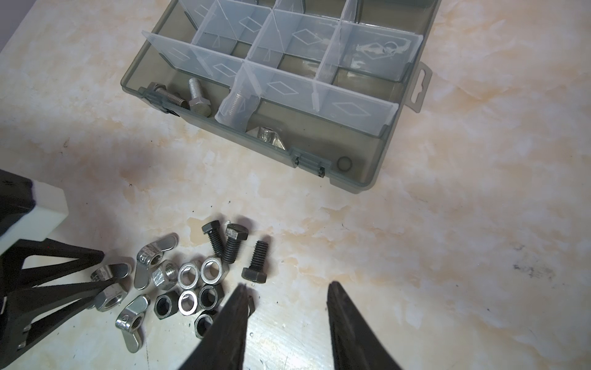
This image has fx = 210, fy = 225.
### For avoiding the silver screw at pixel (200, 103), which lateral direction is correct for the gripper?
Right.

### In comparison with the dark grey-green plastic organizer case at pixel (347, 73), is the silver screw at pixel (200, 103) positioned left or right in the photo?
Left.

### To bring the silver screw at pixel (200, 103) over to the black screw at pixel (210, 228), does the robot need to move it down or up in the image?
Down.

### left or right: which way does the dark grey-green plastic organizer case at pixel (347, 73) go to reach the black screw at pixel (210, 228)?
Left.

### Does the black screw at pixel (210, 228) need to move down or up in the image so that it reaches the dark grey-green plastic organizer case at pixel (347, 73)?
Up.

